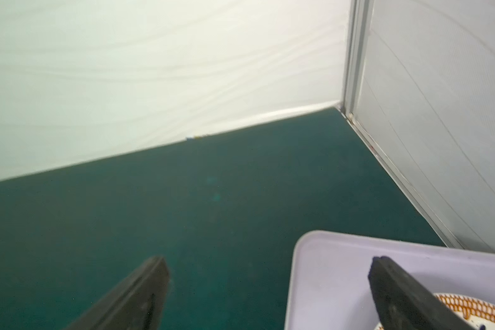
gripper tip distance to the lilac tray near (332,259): 21.9 cm
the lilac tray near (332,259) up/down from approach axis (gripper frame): down 15.7 cm
